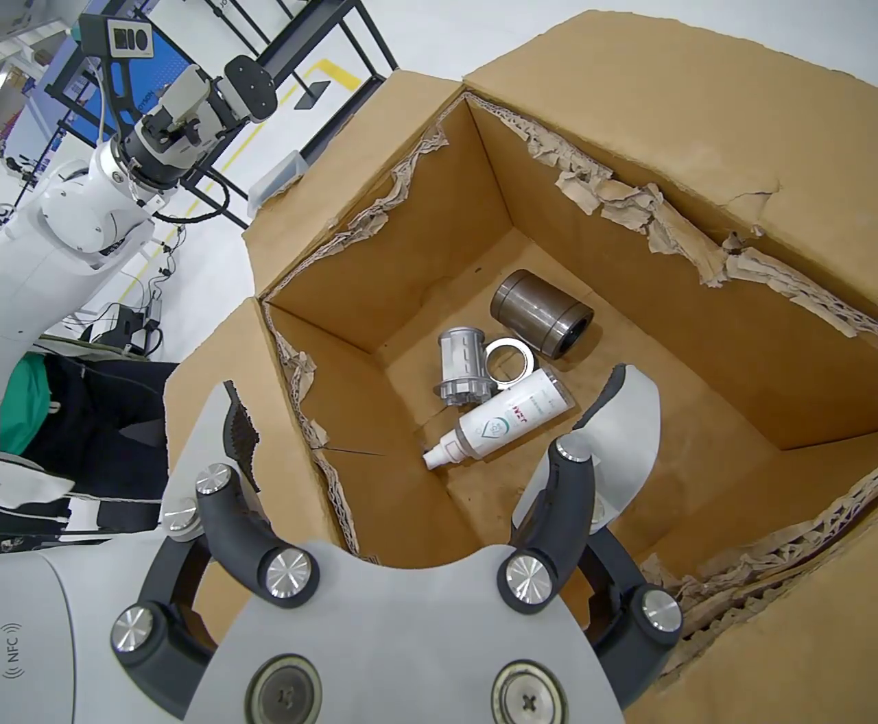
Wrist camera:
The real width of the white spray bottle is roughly 39 mm.
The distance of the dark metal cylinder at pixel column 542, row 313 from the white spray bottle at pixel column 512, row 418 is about 90 mm.
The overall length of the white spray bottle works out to 139 mm.
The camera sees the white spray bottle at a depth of 270 mm.
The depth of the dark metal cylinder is 270 mm.
